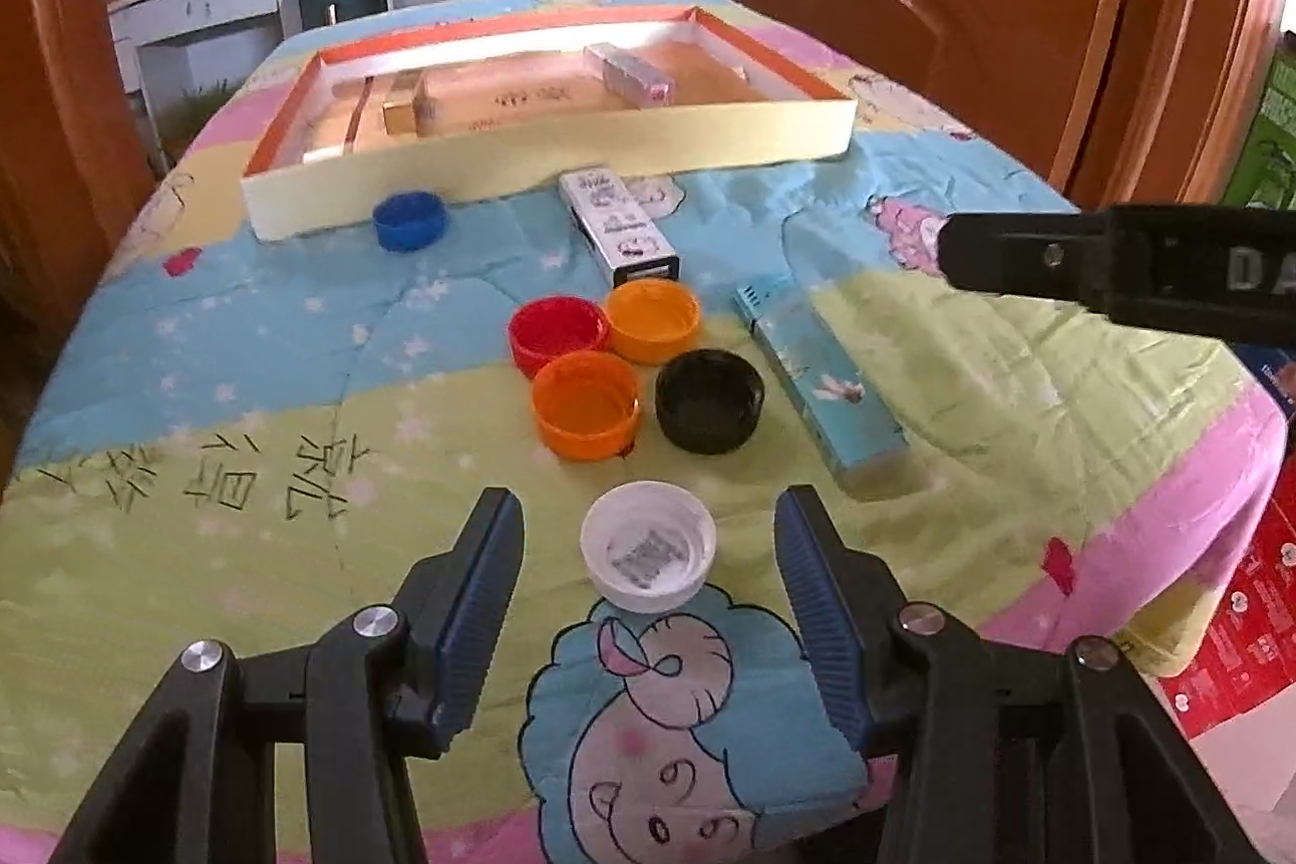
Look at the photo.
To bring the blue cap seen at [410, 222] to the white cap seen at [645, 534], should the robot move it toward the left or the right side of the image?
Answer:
right
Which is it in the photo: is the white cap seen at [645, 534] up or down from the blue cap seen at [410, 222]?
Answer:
down
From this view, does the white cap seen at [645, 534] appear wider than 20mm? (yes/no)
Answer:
yes
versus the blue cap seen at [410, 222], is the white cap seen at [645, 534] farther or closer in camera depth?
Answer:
closer
